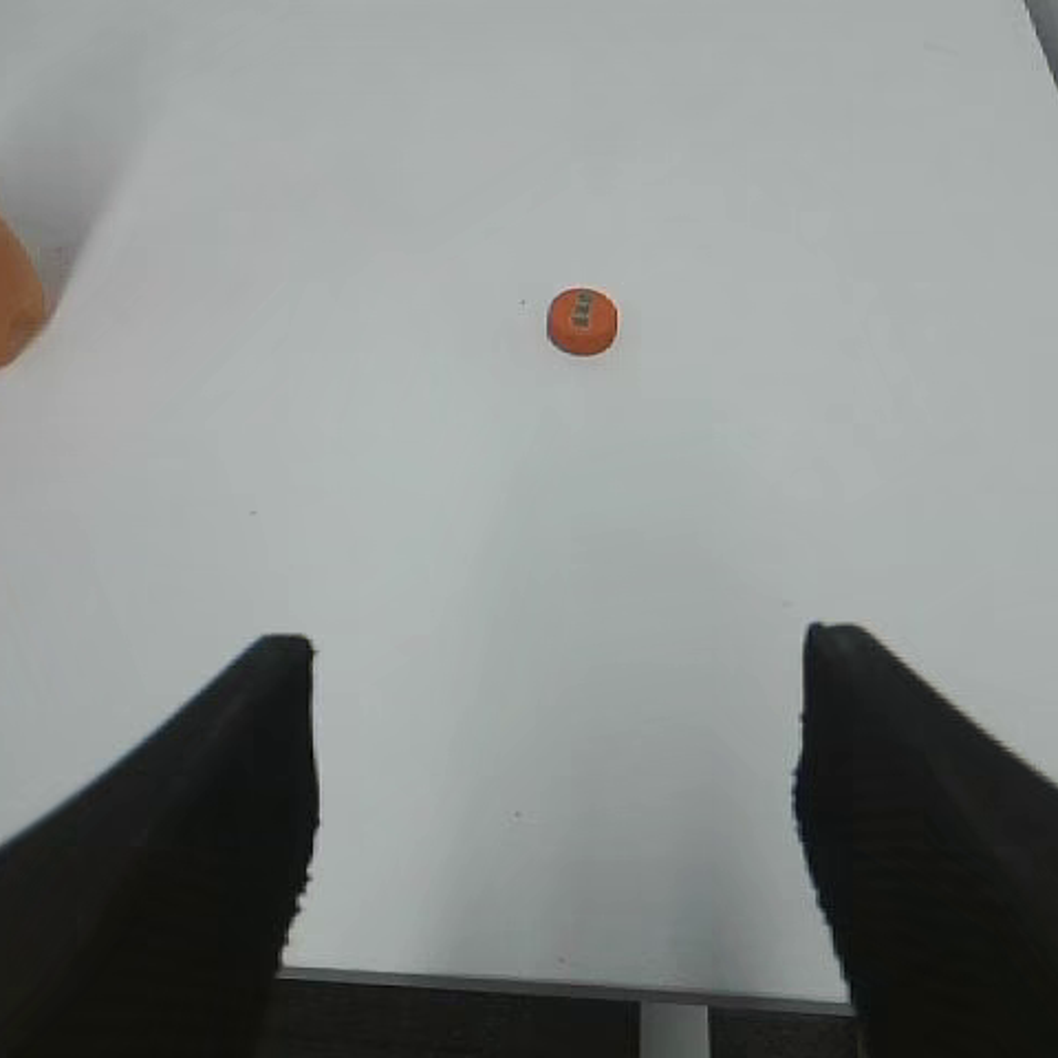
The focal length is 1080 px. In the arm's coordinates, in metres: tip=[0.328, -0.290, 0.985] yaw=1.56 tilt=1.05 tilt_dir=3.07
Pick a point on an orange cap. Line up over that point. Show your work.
Orange cap: pixel (583, 320)
Going straight down, the gripper lands at: (466, 1047)
Error right in the picture: about 0.035 m
Error up in the picture: about 0.264 m
Picture right, in the arm's axes = (cos(yaw), sin(yaw)) = (cos(1.56), sin(1.56)) = (0.011, 1.000)
Picture up, in the arm's axes = (-sin(yaw), cos(yaw)) = (-1.000, 0.011)
Move = error right * picture right + error up * picture up = 0.035 * (0.011, 1.000) + 0.264 * (-1.000, 0.011) = (-0.264, 0.038) m
Goal = tip + move = (0.328, -0.290) + (-0.264, 0.038) = (0.064, -0.252) m
Length of the move = sqrt((-0.264)^2 + 0.038^2) = 0.267 m
Lined up to begin with (within 0.02 m)? 0.267 >= 0.02, so no
